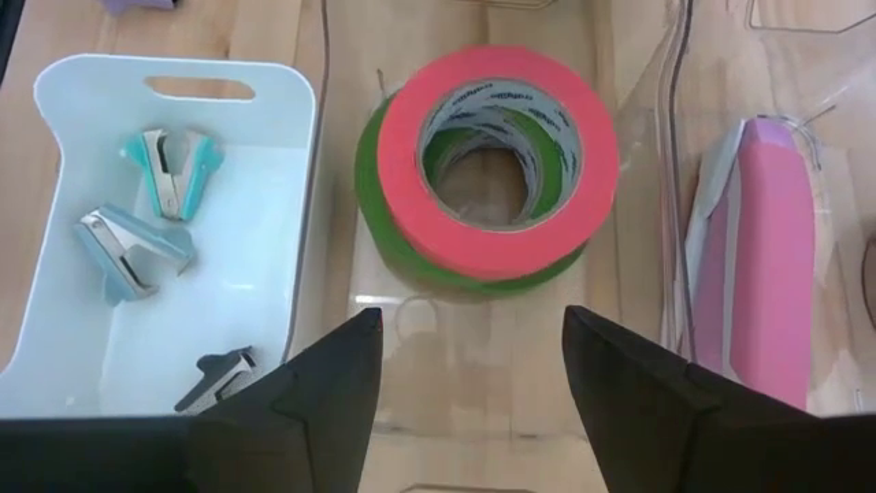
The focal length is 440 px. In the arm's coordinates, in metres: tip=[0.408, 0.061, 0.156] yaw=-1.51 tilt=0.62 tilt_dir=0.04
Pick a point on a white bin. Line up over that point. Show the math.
White bin: pixel (69, 330)
Where the gripper would land: (448, 351)
Error right in the picture ≈ -0.205 m
Error up in the picture ≈ 0.008 m
Picture right, in the arm's axes = (cos(yaw), sin(yaw)) = (cos(-1.51), sin(-1.51)) = (0.061, -0.998)
Picture up, in the arm's axes = (-sin(yaw), cos(yaw)) = (0.998, 0.061)
Move = error right × picture right + error up × picture up = -0.205 × (0.061, -0.998) + 0.008 × (0.998, 0.061) = (-0.005, 0.205) m
Target = tip + move = (0.408, 0.061) + (-0.005, 0.205) = (0.403, 0.266) m
Distance to move = √((-0.005)² + 0.205²) = 0.205 m
Lined up before moving (within 0.02 m)? 0.205 ≥ 0.02, so no
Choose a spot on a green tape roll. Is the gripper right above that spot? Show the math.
Green tape roll: pixel (377, 192)
Where the gripper would land: (448, 351)
Error right in the picture ≈ -0.039 m
Error up in the picture ≈ 0.079 m
Picture right, in the arm's axes = (cos(yaw), sin(yaw)) = (cos(-1.51), sin(-1.51)) = (0.061, -0.998)
Picture up, in the arm's axes = (-sin(yaw), cos(yaw)) = (0.998, 0.061)
Move = error right × picture right + error up × picture up = -0.039 × (0.061, -0.998) + 0.079 × (0.998, 0.061) = (0.076, 0.044) m
Target = tip + move = (0.408, 0.061) + (0.076, 0.044) = (0.484, 0.105) m
Distance to move = √(0.076² + 0.044²) = 0.088 m
Lined up (within 0.02 m)? 0.088 ≥ 0.02, so no
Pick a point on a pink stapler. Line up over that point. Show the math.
Pink stapler: pixel (772, 248)
Where the gripper would land: (448, 351)
Error right in the picture ≈ 0.161 m
Error up in the picture ≈ 0.047 m
Picture right, in the arm's axes = (cos(yaw), sin(yaw)) = (cos(-1.51), sin(-1.51)) = (0.061, -0.998)
Picture up, in the arm's axes = (-sin(yaw), cos(yaw)) = (0.998, 0.061)
Move = error right × picture right + error up × picture up = 0.161 × (0.061, -0.998) + 0.047 × (0.998, 0.061) = (0.057, -0.158) m
Target = tip + move = (0.408, 0.061) + (0.057, -0.158) = (0.465, -0.097) m
Distance to move = √(0.057² + (-0.158)²) = 0.168 m
Lined up before moving (within 0.02 m)? 0.168 ≥ 0.02, so no
